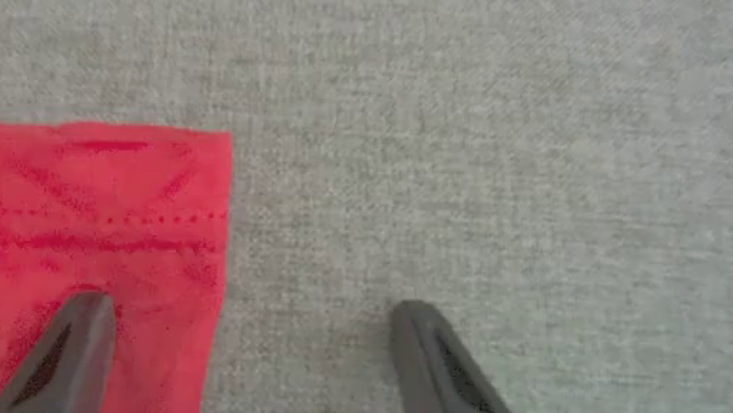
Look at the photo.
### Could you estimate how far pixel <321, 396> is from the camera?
roughly 12.2 cm

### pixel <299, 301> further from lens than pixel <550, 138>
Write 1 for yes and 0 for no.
0

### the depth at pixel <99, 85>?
roughly 13.5 cm

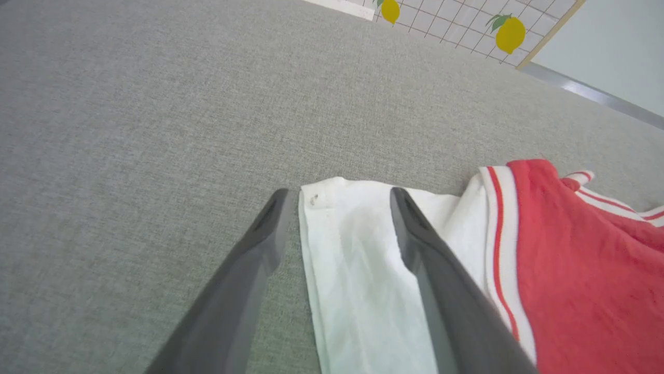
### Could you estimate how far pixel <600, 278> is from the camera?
roughly 13.0 cm

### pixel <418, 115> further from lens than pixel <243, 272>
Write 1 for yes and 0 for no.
1

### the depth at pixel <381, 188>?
roughly 15.2 cm

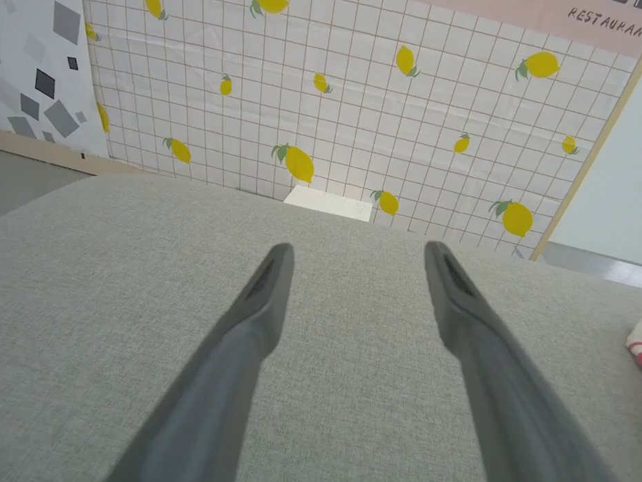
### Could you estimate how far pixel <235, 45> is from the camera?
roughly 76.4 cm

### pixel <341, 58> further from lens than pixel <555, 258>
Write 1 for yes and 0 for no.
0

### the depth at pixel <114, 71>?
roughly 86.2 cm

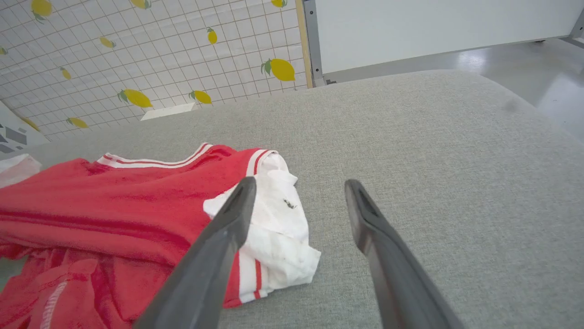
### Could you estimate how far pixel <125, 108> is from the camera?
roughly 90.9 cm

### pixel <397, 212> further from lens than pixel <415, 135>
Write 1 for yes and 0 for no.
0

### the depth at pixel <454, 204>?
roughly 19.3 cm

